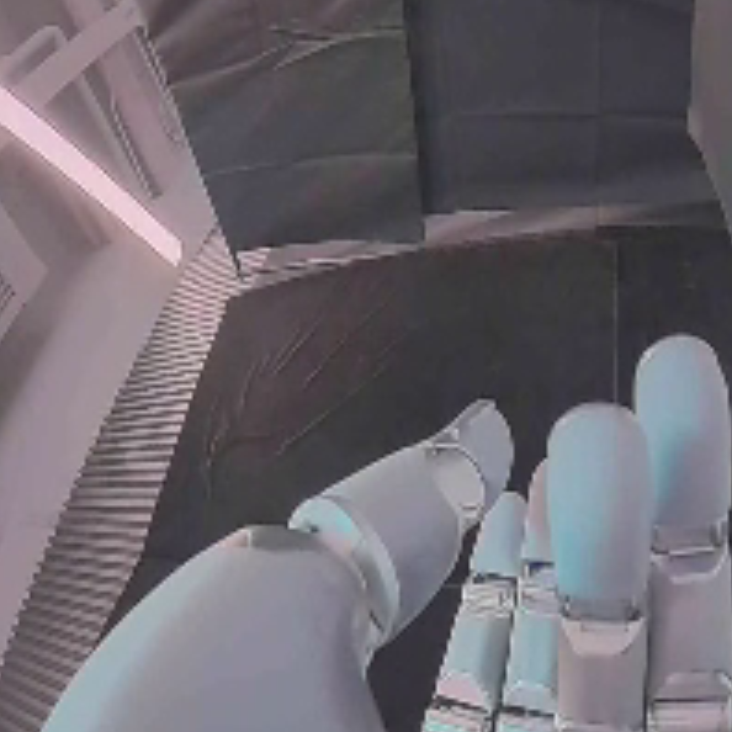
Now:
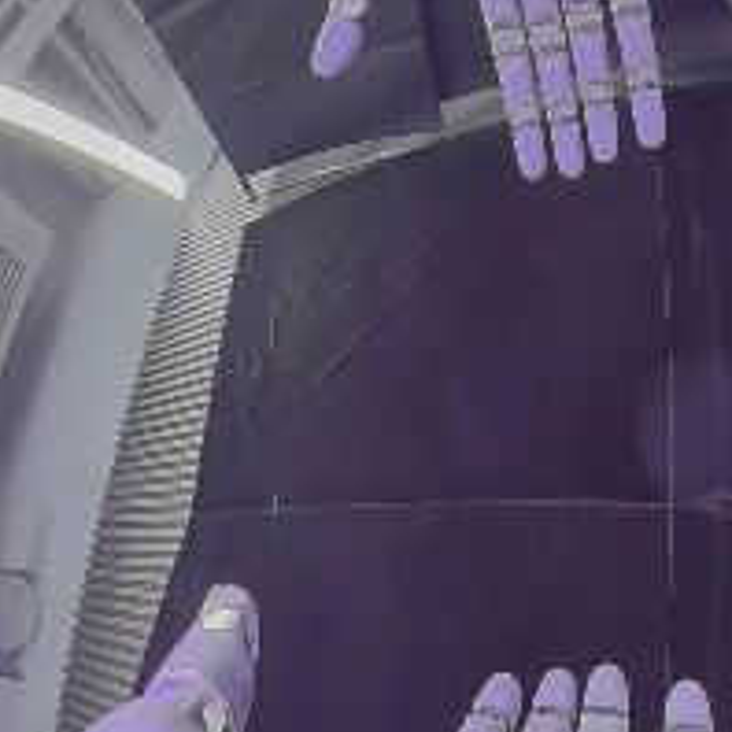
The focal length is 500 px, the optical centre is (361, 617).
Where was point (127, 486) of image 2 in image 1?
[79, 523]
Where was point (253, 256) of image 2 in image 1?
[233, 328]
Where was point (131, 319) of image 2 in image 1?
[107, 367]
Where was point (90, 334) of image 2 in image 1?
[66, 373]
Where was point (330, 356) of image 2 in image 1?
[293, 430]
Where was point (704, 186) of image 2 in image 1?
[657, 317]
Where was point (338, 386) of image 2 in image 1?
[296, 459]
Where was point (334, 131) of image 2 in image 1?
[324, 225]
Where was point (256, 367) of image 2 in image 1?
[221, 431]
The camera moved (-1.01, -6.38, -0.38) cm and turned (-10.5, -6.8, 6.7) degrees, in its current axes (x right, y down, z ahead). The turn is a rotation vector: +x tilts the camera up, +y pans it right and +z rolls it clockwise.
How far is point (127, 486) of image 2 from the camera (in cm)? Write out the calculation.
In image 1: (79, 523)
Lens distortion: too large to triangulate
Depth ≈ 130.5 cm
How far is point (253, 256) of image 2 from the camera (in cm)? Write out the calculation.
In image 1: (233, 328)
Lens distortion: too large to triangulate
Depth ≈ 120.4 cm
